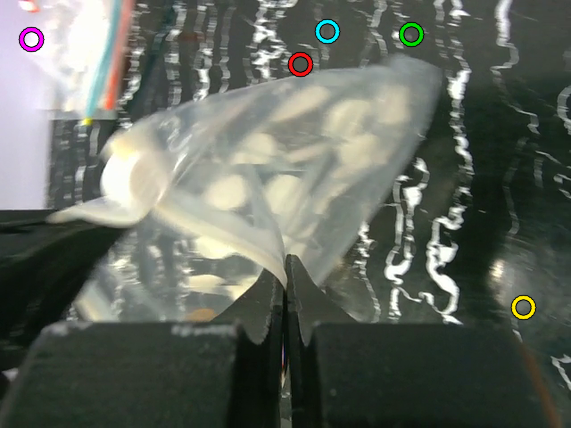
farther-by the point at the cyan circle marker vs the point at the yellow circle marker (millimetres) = 104
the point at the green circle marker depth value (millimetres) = 348
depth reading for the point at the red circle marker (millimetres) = 409
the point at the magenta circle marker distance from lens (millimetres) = 644
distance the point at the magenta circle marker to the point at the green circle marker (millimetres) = 687
